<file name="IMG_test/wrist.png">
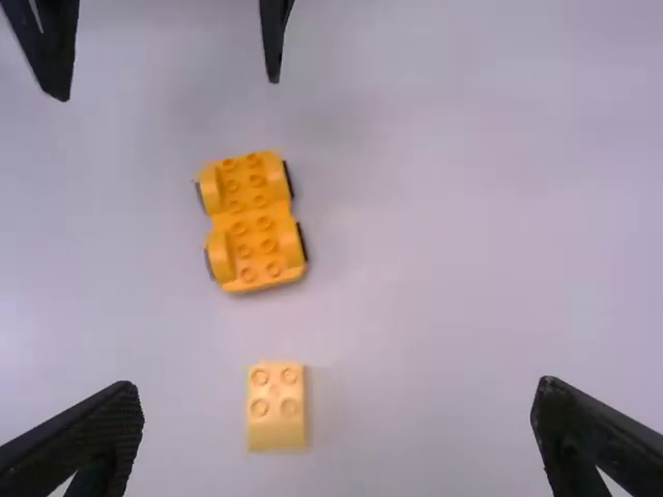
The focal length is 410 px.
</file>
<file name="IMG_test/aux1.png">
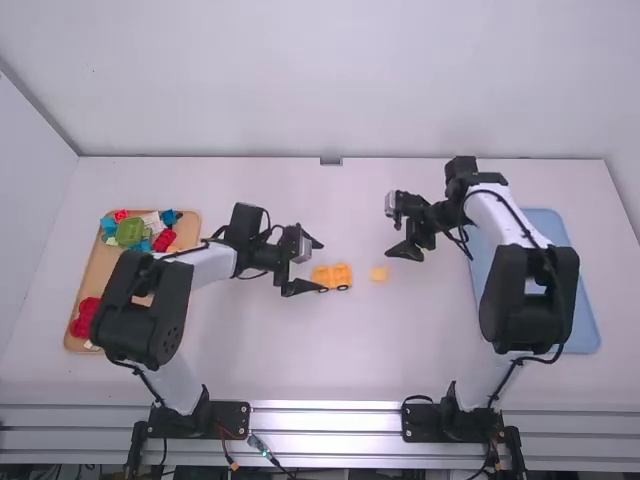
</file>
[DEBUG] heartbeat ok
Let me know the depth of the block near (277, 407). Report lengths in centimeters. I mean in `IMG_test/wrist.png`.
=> The block near (277, 407) sits about 22.0 centimeters away.
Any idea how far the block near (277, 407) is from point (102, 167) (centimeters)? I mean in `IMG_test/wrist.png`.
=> approx 21.8 centimeters
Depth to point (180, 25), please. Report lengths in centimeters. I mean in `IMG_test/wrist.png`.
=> Roughly 34.8 centimeters.
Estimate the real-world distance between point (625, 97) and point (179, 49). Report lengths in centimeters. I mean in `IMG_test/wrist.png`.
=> About 35.9 centimeters, straight-line.
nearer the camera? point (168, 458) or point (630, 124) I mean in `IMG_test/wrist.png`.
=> It's point (168, 458).
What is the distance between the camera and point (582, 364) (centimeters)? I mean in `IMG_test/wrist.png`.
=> It's about 24.1 centimeters away.
